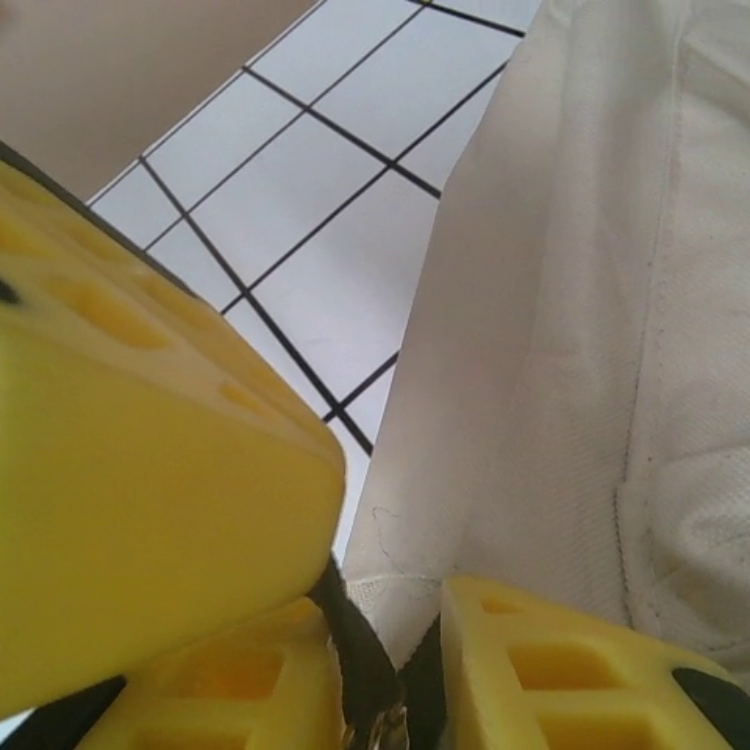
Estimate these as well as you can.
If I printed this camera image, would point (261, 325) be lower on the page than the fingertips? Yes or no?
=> No
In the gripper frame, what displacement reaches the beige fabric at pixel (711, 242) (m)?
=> 0.072 m right, 0.039 m up and 0.070 m forward
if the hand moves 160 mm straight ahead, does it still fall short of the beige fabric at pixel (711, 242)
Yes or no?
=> No
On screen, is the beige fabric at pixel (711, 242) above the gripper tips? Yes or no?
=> Yes
